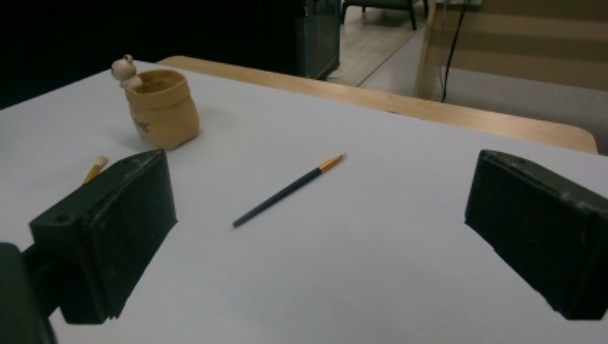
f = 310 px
3D distance between the spot at pixel (413, 82) and the spot at pixel (248, 294) ... 2.13 metres.
the spot at pixel (488, 96) depth (from camera) ... 1.87 metres.
closer to camera (the spot at pixel (413, 82) vs the spot at pixel (370, 251)) ... The spot at pixel (370, 251).
the spot at pixel (23, 152) depth estimate ... 0.40 metres.
extra camera distance the spot at pixel (218, 151) compared to the spot at pixel (248, 294) ... 0.15 metres.
the spot at pixel (111, 56) observed depth ... 1.18 metres.
est. distance the spot at pixel (23, 152) to the spot at pixel (111, 56) ... 0.96 metres.
